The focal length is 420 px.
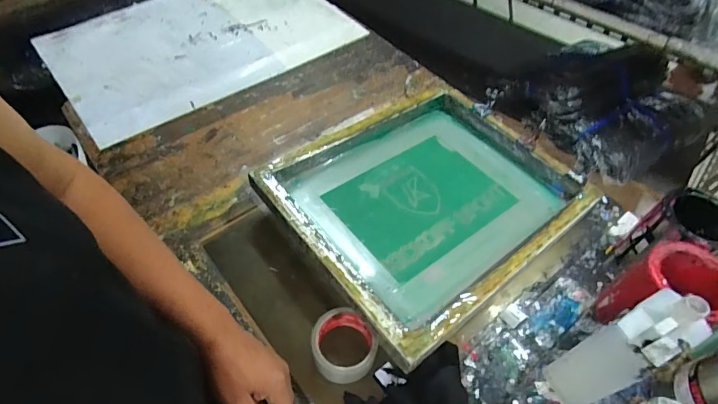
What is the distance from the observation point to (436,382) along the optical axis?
574mm

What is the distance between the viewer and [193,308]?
437 millimetres

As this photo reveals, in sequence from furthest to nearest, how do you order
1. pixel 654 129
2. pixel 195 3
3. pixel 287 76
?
pixel 654 129, pixel 195 3, pixel 287 76

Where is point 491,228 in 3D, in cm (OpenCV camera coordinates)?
(23.7, 4.8, 74.5)

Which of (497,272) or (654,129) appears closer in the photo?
(497,272)

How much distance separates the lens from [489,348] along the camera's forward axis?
0.632 metres

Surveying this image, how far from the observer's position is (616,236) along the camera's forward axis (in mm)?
774

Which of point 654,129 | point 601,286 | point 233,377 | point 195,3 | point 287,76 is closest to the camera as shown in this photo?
point 233,377

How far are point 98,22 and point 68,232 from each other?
3.163 ft

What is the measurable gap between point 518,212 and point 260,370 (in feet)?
1.757

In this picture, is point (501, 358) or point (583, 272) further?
point (583, 272)

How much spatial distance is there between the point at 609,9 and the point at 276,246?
1279 mm

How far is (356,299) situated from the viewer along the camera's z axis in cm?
58.3

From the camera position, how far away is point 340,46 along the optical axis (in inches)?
43.25

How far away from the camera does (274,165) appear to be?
2.343 feet

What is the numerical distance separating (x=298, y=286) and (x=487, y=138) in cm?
52.3

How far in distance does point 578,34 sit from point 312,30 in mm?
1116

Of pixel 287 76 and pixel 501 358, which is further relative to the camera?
pixel 287 76

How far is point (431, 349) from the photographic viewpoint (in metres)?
0.547

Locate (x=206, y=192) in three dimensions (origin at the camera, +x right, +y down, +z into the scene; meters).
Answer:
(-0.288, -0.018, 0.786)

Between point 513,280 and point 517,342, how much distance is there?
0.335ft

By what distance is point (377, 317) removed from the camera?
56.3 centimetres

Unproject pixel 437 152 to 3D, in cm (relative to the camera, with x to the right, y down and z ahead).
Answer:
(16.1, -10.2, 85.4)
